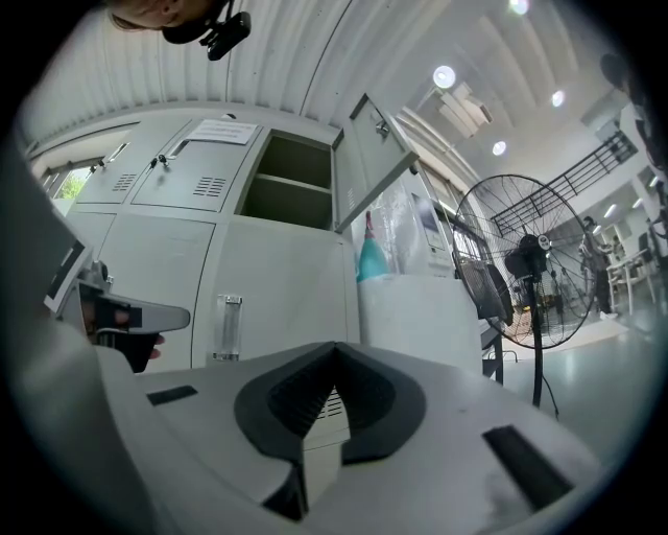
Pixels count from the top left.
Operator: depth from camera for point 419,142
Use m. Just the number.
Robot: 3.079
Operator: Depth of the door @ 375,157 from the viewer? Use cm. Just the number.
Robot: 28.6
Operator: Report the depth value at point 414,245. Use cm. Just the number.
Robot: 131.3
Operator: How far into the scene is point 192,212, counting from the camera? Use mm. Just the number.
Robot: 262
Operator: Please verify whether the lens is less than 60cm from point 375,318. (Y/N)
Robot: Y
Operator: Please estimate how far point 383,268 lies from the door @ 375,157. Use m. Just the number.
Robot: 0.268
